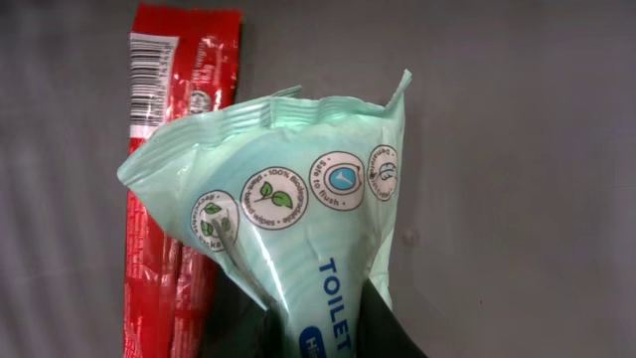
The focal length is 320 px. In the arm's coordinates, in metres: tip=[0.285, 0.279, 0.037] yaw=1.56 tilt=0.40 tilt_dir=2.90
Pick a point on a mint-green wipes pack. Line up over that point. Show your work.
Mint-green wipes pack: at (297, 219)
Spot straight below the gripper: (315, 293)
Offset right in the picture ≈ -0.005 m
Offset up in the picture ≈ 0.025 m
Picture right, in the arm's axes = (cos(yaw), sin(yaw)) = (cos(1.56), sin(1.56)) = (0.011, 1.000)
Picture up, in the arm's axes = (-sin(yaw), cos(yaw)) = (-1.000, 0.011)
Move = offset right × picture right + offset up × picture up = -0.005 × (0.011, 1.000) + 0.025 × (-1.000, 0.011) = (-0.025, -0.005) m
New position = tip + move = (0.285, 0.279) + (-0.025, -0.005) = (0.260, 0.274) m
Length of the move = √((-0.025)² + (-0.005)²) = 0.025 m
Lined up to begin with (within 0.02 m)? 0.025 ≥ 0.02, so no
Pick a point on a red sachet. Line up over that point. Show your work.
Red sachet: at (149, 255)
Spot straight below the gripper: (315, 293)
Offset right in the picture ≈ -0.054 m
Offset up in the picture ≈ 0.007 m
Picture right, in the arm's axes = (cos(yaw), sin(yaw)) = (cos(1.56), sin(1.56)) = (0.011, 1.000)
Picture up, in the arm's axes = (-sin(yaw), cos(yaw)) = (-1.000, 0.011)
Move = offset right × picture right + offset up × picture up = -0.054 × (0.011, 1.000) + 0.007 × (-1.000, 0.011) = (-0.008, -0.054) m
New position = tip + move = (0.285, 0.279) + (-0.008, -0.054) = (0.277, 0.225) m
Length of the move = √((-0.008)² + (-0.054)²) = 0.055 m
Lined up to begin with (within 0.02 m)? 0.055 ≥ 0.02, so no
